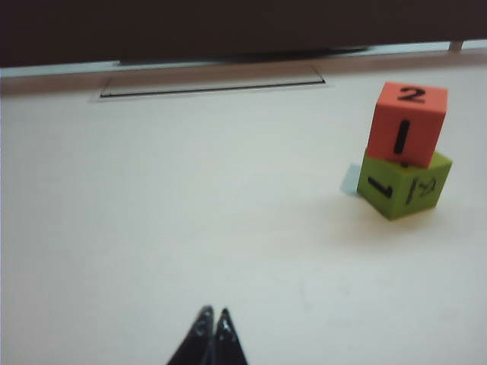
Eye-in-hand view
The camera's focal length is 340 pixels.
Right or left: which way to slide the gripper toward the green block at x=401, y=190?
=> right
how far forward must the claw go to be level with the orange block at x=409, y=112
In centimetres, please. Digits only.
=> 19.7
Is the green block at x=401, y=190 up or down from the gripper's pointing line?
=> down
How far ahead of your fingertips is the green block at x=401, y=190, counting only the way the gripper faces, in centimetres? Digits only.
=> 18.7
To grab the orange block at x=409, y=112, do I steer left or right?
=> right
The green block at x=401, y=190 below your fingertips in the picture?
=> no
